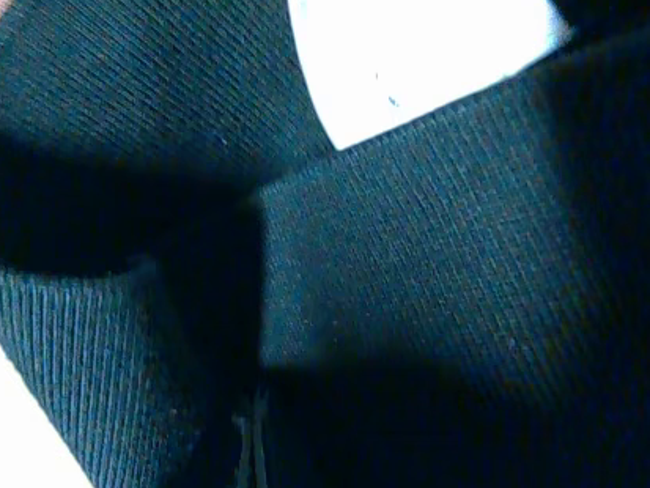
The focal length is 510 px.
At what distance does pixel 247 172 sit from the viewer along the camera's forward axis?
11.6 cm

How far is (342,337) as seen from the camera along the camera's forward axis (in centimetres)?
11.6

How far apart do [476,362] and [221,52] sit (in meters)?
0.086

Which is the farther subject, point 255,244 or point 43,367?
point 255,244

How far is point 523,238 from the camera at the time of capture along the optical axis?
4.33 inches

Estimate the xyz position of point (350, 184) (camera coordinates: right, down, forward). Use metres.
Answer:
(0.005, -0.013, 0.115)

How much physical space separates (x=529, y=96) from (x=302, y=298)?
0.063 meters

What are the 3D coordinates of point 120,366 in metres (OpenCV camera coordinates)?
(-0.038, 0.023, 0.091)

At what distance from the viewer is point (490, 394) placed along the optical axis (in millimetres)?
113

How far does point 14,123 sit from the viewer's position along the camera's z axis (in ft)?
0.351

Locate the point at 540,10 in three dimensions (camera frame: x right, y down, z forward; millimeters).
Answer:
(43, -47, 108)

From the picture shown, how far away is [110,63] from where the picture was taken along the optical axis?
0.347 feet

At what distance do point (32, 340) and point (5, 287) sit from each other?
11 mm

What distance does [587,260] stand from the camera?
0.110m

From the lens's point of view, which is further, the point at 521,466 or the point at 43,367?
the point at 521,466

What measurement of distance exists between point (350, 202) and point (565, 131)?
0.147 feet

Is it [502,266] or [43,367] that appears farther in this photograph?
[502,266]

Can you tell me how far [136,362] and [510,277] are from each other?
0.076m

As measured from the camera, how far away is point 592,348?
4.36 inches

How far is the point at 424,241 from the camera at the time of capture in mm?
113
